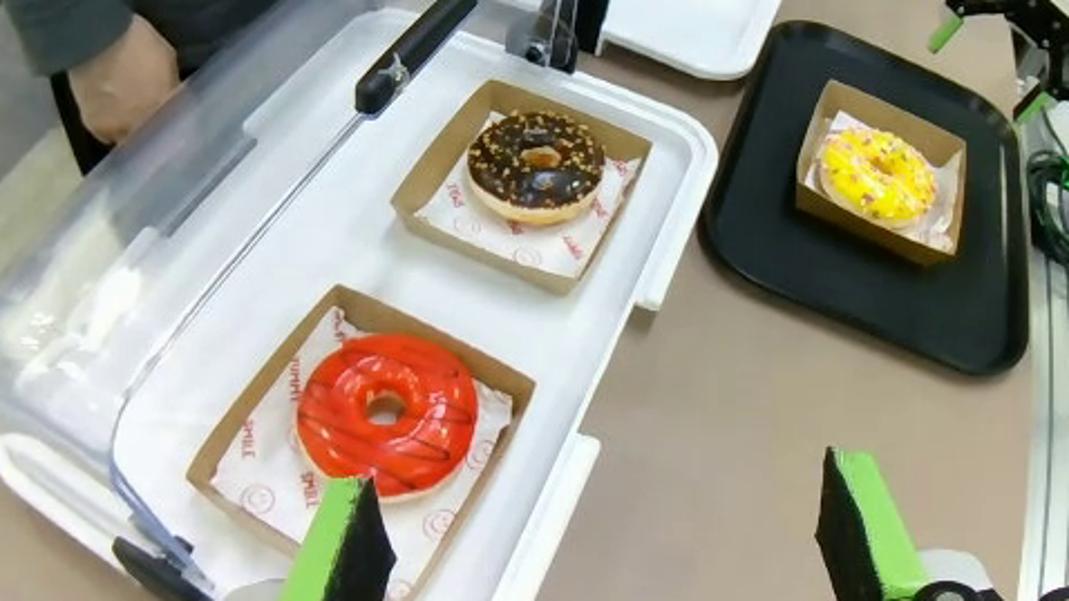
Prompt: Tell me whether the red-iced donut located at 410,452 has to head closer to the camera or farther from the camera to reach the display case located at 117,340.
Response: Closer

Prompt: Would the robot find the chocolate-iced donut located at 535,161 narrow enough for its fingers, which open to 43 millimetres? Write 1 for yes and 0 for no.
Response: 0

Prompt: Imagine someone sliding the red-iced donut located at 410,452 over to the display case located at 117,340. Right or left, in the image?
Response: Left

